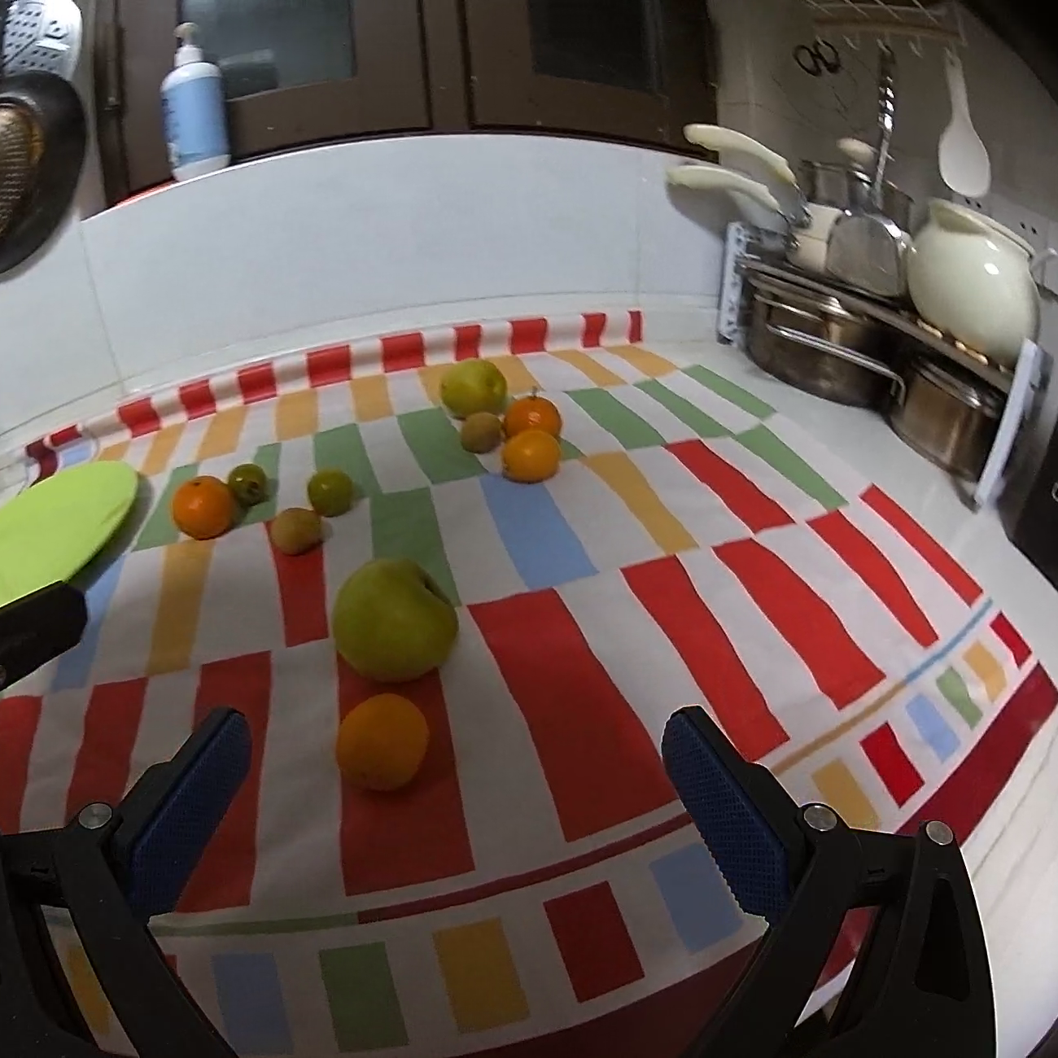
Of the big green apple located at x=395, y=621 and the small kiwi located at x=481, y=432, the one in front from the camera's view is the big green apple.
The breadth of the small orange is about 1.2 inches.
Looking at the rack and the small orange, what sits nearer the lens is the small orange.
